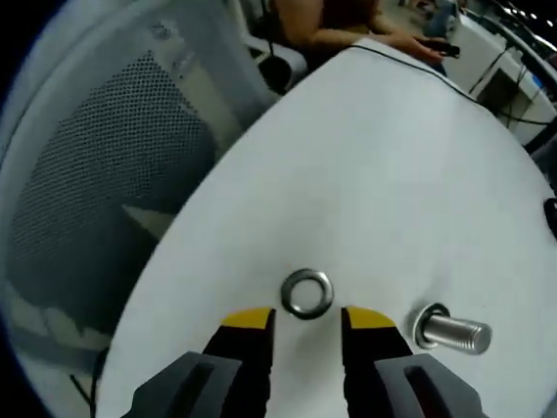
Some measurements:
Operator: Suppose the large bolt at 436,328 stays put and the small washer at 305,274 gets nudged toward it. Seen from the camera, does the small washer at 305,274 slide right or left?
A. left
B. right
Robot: B. right
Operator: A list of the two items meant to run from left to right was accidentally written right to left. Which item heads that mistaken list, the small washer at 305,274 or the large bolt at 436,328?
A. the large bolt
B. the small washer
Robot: A. the large bolt
